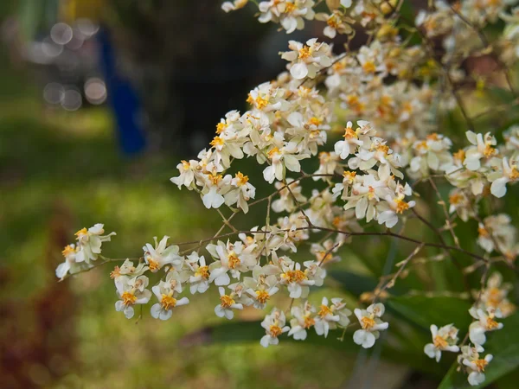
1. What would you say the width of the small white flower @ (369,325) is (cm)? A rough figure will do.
1 centimetre
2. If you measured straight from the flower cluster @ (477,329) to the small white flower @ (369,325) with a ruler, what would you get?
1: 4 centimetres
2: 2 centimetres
1
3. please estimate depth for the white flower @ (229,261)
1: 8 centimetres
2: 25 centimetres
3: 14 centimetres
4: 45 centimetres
2
